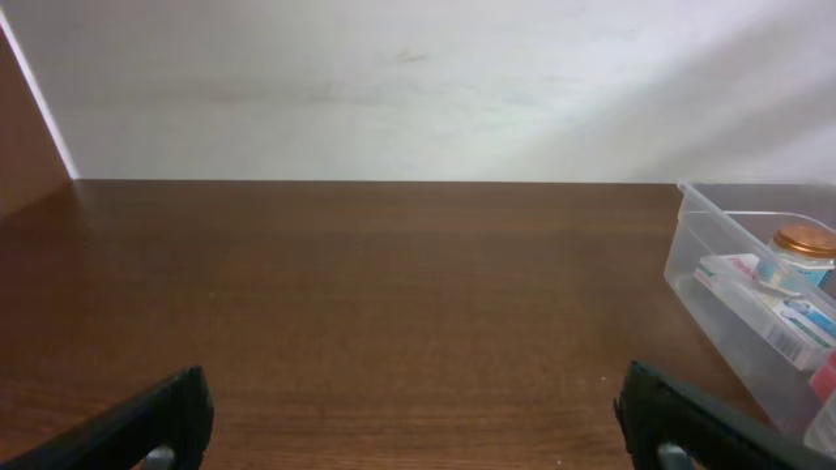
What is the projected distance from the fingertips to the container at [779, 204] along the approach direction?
28.7 cm
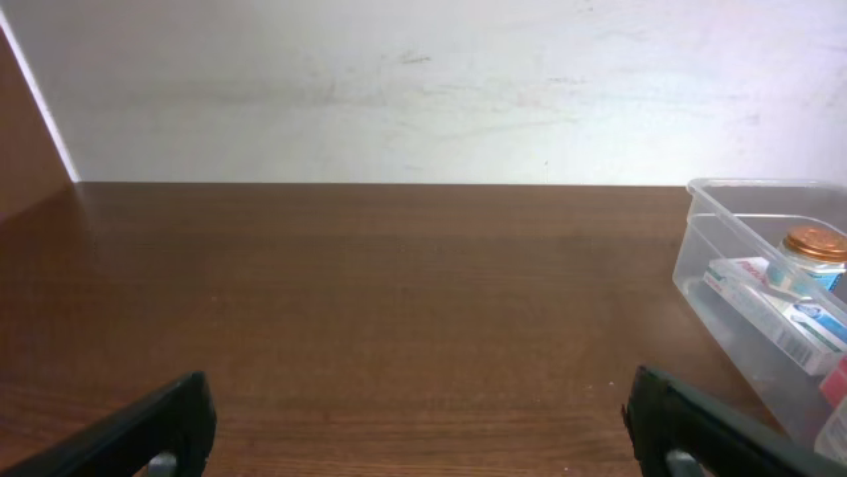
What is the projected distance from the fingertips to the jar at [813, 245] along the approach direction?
22.2 cm
